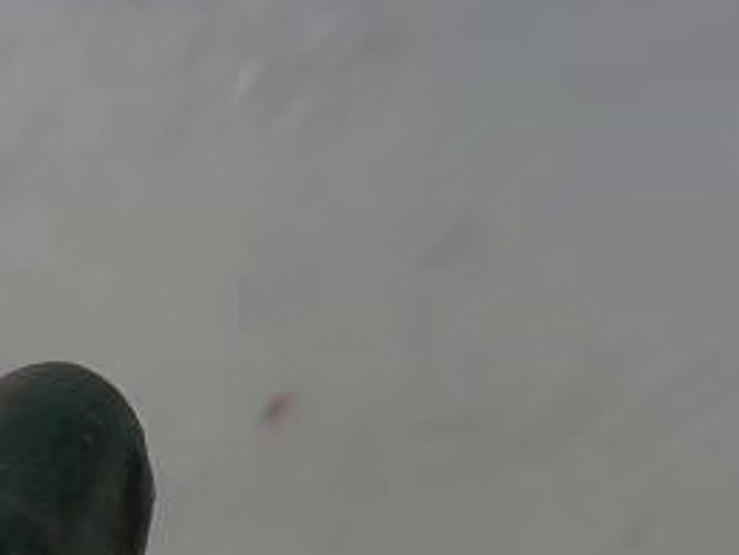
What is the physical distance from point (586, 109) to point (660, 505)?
0.19 metres

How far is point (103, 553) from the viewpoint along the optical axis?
8.8cm

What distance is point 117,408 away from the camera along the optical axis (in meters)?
0.10

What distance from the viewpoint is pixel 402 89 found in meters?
0.43

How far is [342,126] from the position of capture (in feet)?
1.44

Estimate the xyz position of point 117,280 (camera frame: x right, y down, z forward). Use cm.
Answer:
(-10.0, 0.1, 46.3)

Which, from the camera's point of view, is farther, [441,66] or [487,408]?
[487,408]

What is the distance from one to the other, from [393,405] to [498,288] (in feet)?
0.23

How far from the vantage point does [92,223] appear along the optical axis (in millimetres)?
454

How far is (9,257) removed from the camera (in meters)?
0.46

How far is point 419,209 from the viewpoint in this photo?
1.479ft

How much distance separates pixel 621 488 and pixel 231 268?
0.20 meters

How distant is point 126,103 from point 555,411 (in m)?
0.21

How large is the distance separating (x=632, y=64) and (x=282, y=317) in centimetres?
16.8

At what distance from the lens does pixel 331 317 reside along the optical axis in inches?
18.51

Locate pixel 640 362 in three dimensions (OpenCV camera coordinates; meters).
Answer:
(0.114, 0.035, 0.480)

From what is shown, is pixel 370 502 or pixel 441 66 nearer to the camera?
pixel 441 66

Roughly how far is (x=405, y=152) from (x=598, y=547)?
0.693ft

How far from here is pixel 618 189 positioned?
44.7cm

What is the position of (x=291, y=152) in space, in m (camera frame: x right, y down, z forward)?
(-0.030, -0.047, 0.442)
